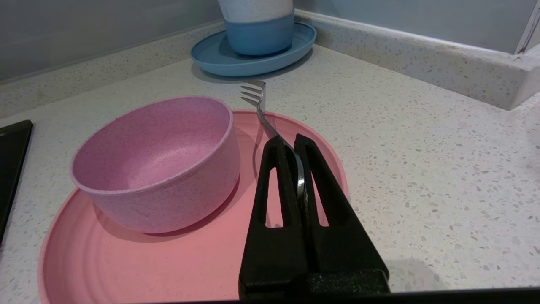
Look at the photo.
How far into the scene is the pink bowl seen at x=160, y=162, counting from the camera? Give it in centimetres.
25.8

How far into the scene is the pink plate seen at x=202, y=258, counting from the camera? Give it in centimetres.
18.4

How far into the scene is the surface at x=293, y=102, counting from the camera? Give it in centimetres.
34.1

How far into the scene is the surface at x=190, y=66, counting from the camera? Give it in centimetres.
48.4

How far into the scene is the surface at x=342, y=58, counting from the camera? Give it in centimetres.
43.7

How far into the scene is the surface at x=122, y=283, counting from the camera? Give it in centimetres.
17.5

